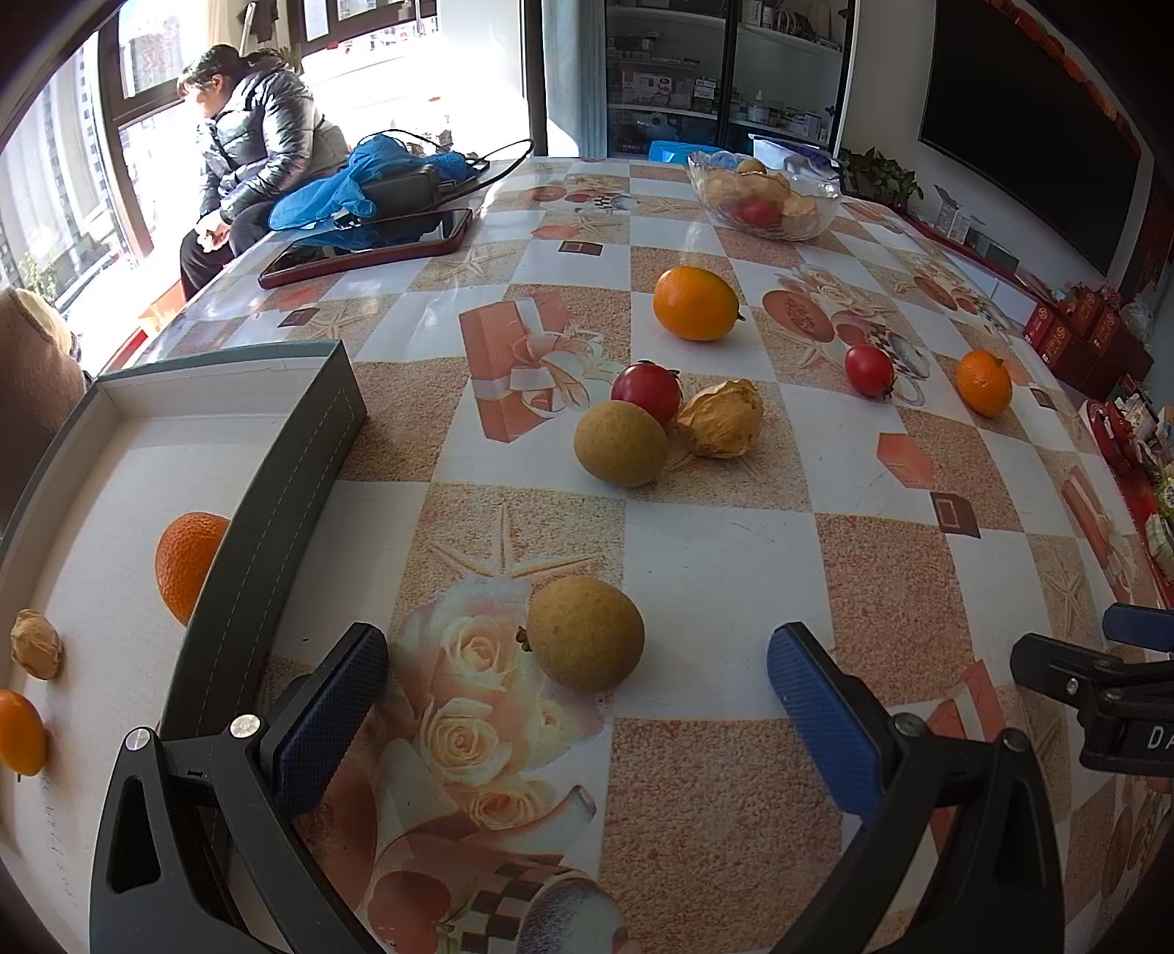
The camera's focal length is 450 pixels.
If the image were mistakenly rotated a full 360 degrees, which side of centre would the box at column 309, row 470 land on, right or left?
left
The box at column 309, row 470 sits toward which compass direction, east or west, if this photo was taken with the camera level and looking north?
west
